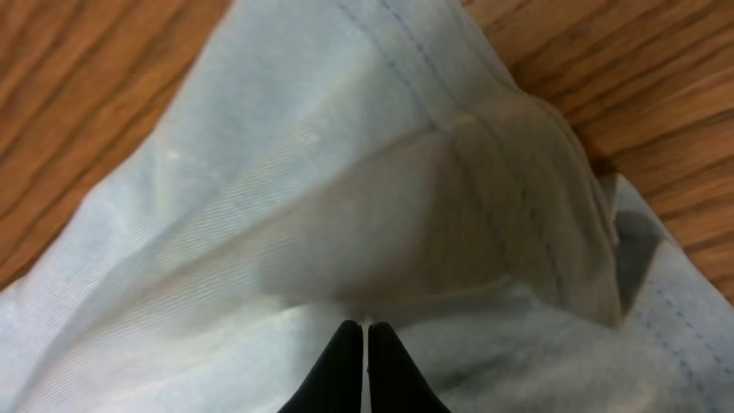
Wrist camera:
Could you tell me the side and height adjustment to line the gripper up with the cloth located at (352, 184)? 3 mm left / 37 mm up
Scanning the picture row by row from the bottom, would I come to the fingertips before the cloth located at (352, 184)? yes
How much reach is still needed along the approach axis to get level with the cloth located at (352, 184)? 15 mm
